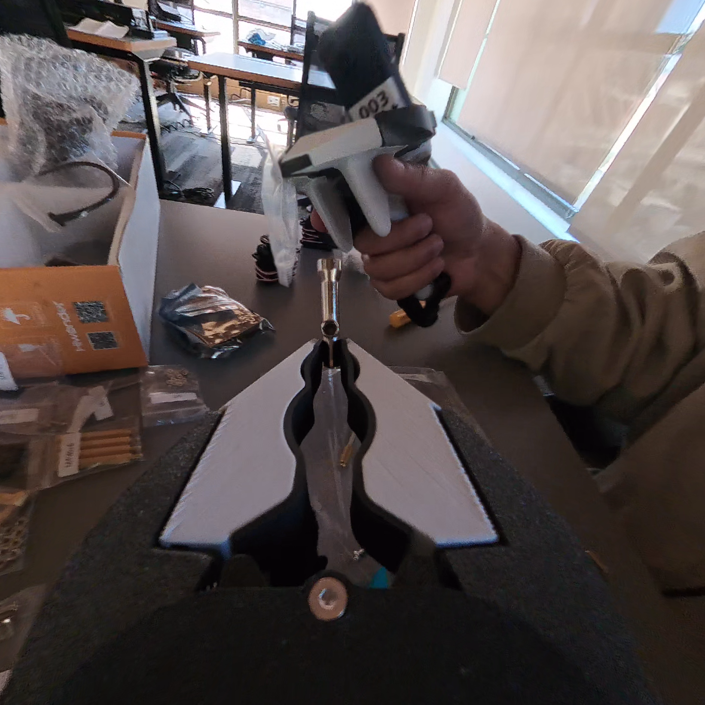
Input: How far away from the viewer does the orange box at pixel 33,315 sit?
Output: 20.9 centimeters
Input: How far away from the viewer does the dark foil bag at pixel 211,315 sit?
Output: 29.8 centimeters
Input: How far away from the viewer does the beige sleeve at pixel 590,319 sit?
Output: 33.2 centimeters
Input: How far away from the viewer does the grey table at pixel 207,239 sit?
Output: 44.3 centimeters
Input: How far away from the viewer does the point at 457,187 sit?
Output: 25.1 centimeters
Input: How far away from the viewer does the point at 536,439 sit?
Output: 30.0 centimeters
